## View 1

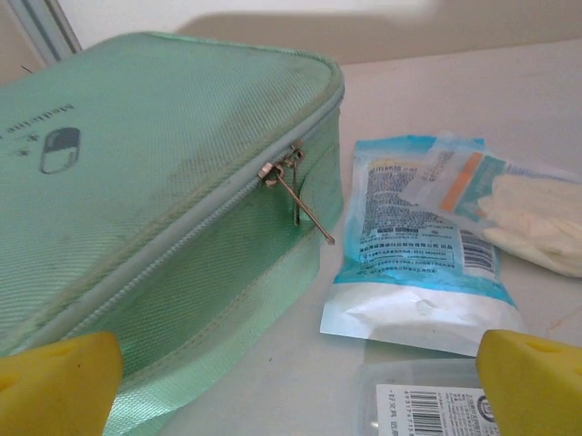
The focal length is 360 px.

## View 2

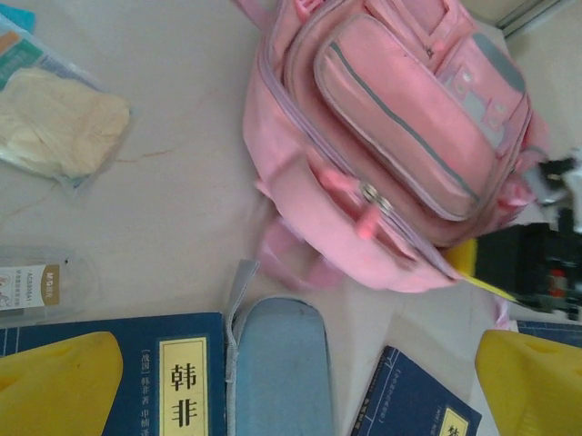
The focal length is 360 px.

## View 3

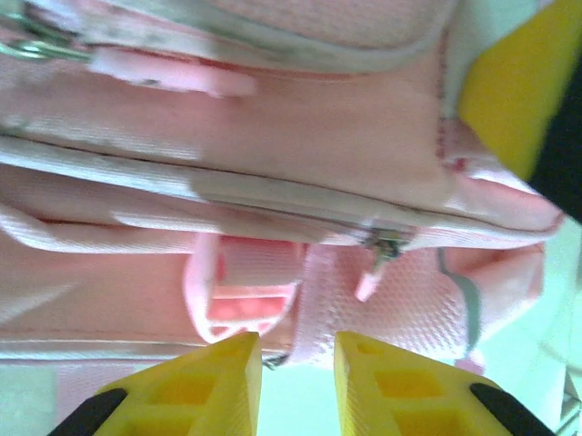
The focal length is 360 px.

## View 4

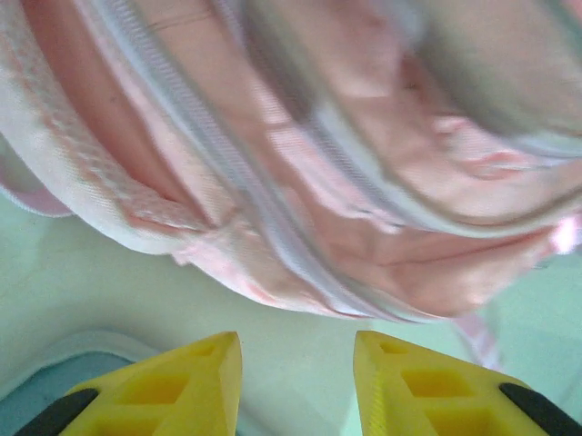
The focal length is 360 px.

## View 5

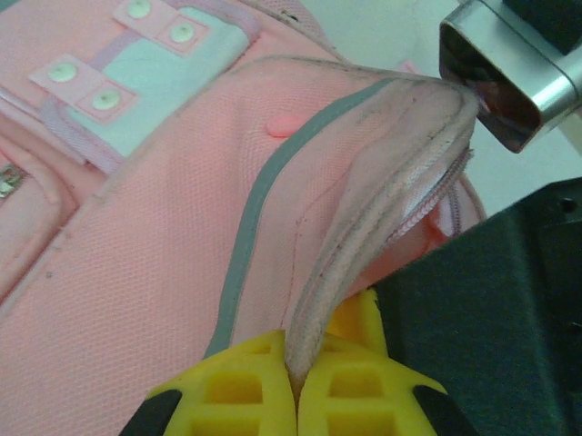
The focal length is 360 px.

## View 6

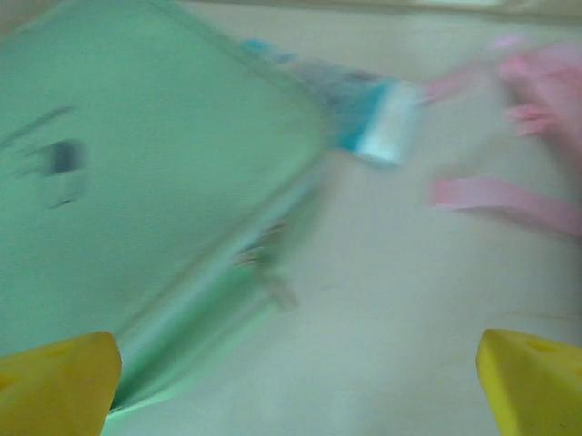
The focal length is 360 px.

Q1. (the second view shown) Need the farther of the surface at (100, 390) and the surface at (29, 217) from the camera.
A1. surface at (29, 217)

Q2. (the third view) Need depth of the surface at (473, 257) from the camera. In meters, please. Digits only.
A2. 0.171

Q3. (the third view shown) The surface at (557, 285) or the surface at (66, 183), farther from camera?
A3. surface at (557, 285)

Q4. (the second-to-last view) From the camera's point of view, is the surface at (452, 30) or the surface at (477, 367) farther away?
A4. surface at (452, 30)

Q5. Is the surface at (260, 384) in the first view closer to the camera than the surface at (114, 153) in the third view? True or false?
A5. false

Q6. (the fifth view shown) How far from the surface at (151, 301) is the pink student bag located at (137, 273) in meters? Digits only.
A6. 0.014

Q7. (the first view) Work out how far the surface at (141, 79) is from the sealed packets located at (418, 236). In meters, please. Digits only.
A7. 0.178

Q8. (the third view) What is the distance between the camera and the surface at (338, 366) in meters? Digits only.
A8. 0.084

